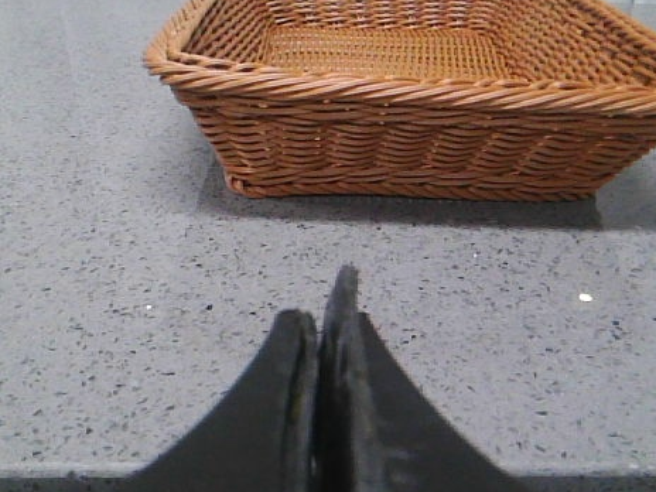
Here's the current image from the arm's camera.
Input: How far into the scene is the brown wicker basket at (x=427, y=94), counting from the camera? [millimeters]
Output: 263 mm
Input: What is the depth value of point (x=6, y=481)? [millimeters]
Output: 188 mm
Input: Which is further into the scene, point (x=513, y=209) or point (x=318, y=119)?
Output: point (x=513, y=209)
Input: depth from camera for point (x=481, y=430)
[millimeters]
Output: 206 mm
